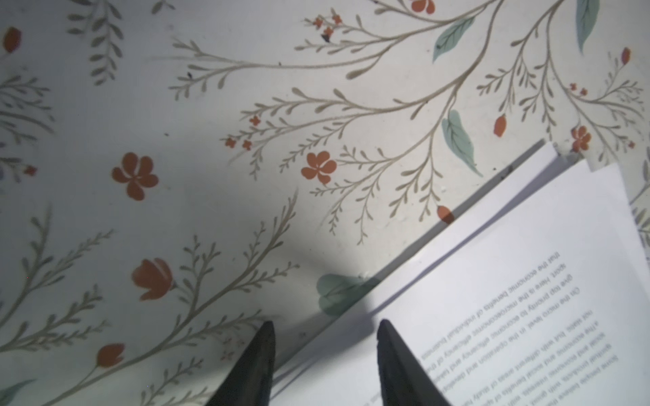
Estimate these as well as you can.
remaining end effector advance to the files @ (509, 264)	2.6 centimetres
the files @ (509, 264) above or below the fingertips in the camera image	Above
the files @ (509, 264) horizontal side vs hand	Right
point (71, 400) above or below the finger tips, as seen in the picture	Below
